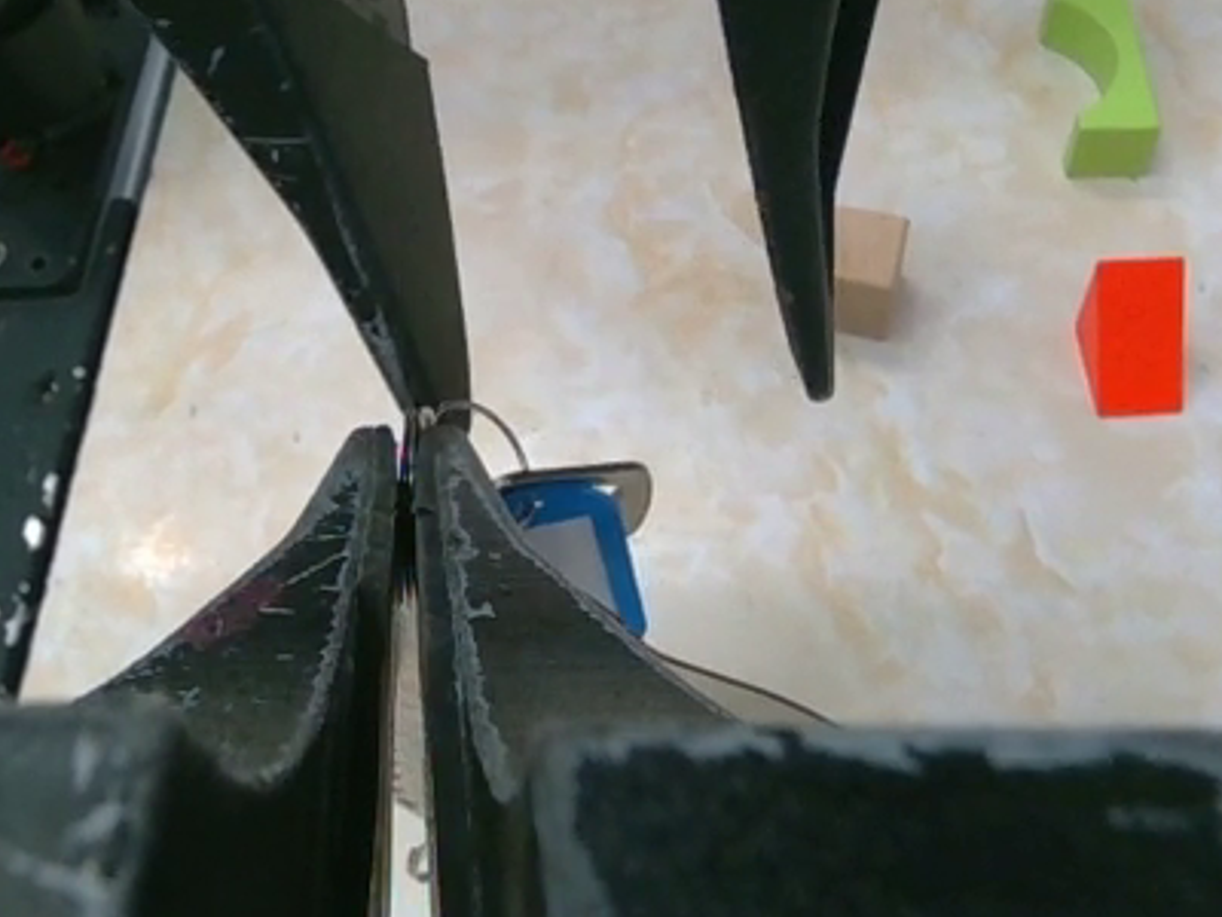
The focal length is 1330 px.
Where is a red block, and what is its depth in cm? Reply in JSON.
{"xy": [1137, 285], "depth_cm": 39.7}
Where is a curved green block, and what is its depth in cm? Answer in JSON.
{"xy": [1092, 32], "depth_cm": 47.6}
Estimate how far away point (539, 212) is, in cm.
49.4
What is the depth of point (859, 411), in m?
0.421
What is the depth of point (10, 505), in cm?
45.0
